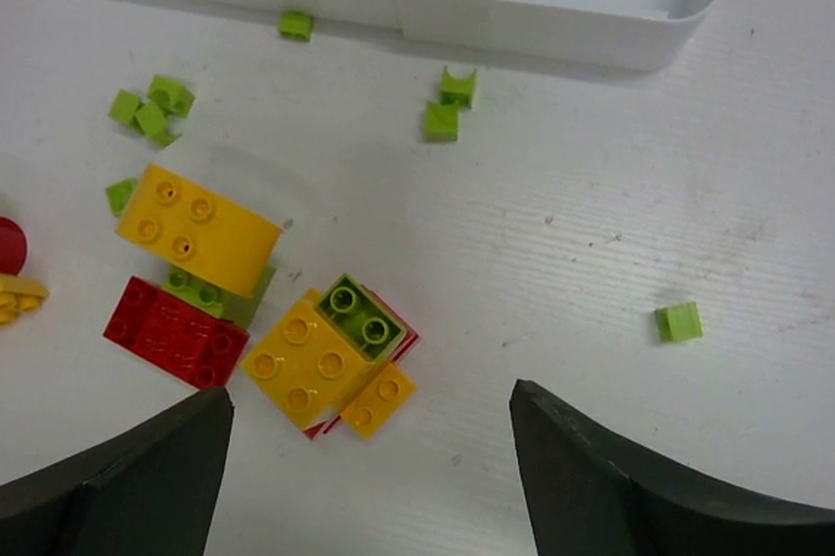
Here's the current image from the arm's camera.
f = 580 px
Q: Which way should the lime green brick located at (169,92) slide to reach the nearer side edge of the photo, right or left?
A: Left
Q: If the image were rotated by four quarter turns, would the lime green brick located at (169,92) sit on the right or left?
A: Left
Q: Would a small pan to the left move the yellow brick located at (181,221) closer to the edge of the picture?
A: No
Q: Splitting the image down the middle, would the right piece hold less or more of the yellow brick located at (181,221) than the left piece?
A: Less
